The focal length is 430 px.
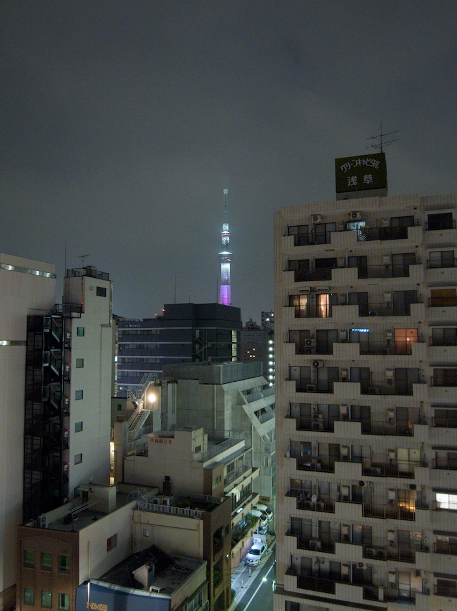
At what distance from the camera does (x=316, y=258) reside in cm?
2440

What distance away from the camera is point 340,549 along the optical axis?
2148 cm

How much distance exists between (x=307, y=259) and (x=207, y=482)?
70.8 ft

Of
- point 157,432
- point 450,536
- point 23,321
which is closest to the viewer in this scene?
point 450,536

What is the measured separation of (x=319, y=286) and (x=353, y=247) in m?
2.76

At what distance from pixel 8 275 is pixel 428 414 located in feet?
95.3

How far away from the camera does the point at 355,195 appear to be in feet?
84.8

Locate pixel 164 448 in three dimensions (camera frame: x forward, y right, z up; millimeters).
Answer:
(37195, -5559, -12491)

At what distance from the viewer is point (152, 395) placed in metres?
48.6

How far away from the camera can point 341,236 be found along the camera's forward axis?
916 inches

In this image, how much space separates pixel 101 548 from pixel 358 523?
1739cm

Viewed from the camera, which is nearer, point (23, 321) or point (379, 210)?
point (379, 210)

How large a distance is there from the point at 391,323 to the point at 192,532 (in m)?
20.5

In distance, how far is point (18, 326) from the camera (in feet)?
106

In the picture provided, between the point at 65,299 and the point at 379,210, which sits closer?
the point at 379,210

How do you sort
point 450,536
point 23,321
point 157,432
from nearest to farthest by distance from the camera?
point 450,536
point 23,321
point 157,432

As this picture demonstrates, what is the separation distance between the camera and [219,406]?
161ft

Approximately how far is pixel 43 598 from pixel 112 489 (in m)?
7.55

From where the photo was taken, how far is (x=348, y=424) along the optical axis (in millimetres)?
21920

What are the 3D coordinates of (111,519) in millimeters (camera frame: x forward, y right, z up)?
(29689, -8170, -14940)

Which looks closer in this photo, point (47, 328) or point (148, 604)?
point (148, 604)

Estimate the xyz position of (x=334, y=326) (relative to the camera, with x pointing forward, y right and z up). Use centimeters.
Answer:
(2350, 582, -118)

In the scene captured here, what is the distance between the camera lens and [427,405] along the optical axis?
70.9 feet
